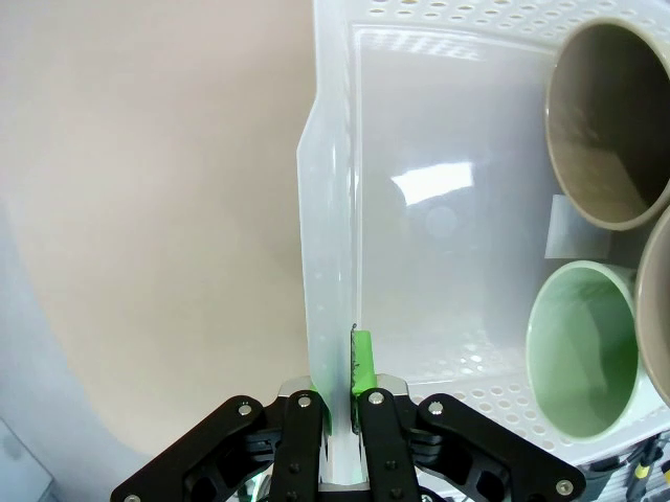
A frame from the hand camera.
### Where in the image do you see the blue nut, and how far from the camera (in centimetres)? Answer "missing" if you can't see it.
missing

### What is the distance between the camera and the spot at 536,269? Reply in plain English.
The spot at 536,269 appears at a camera distance of 21.3 cm.

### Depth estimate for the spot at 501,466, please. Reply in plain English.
The distance between the lens and the spot at 501,466 is 7.9 cm.

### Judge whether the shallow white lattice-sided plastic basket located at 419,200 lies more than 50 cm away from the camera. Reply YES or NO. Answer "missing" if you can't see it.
NO.

